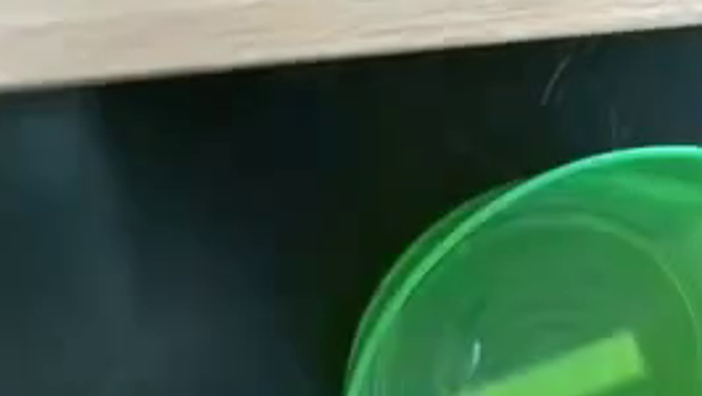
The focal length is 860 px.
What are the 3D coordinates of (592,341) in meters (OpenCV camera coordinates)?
(0.056, 0.034, 0.204)

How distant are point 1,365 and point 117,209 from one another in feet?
0.14

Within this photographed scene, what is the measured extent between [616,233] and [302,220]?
0.235ft

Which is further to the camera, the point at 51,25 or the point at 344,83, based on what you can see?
the point at 344,83

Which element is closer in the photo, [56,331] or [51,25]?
[51,25]

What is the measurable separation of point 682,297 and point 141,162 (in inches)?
5.02

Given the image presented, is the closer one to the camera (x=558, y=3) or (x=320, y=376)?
(x=558, y=3)

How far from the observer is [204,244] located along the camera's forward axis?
0.19 meters

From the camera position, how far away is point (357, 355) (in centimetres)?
18.9

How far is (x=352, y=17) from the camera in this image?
5.65 inches

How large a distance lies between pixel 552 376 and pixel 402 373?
3.6 cm

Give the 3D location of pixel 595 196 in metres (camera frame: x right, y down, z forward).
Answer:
(0.053, 0.000, 0.196)

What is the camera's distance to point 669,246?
0.20 meters

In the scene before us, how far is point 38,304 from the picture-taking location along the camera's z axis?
182 millimetres

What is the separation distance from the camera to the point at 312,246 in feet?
0.63

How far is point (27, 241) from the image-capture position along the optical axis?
0.593 ft

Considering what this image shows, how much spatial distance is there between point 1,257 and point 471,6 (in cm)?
10.9

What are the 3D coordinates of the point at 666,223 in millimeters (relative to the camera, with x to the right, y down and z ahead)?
(70, 6, 199)

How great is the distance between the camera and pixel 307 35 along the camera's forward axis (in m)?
0.14

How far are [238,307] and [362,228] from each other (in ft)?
0.11

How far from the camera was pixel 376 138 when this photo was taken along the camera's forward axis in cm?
19.2
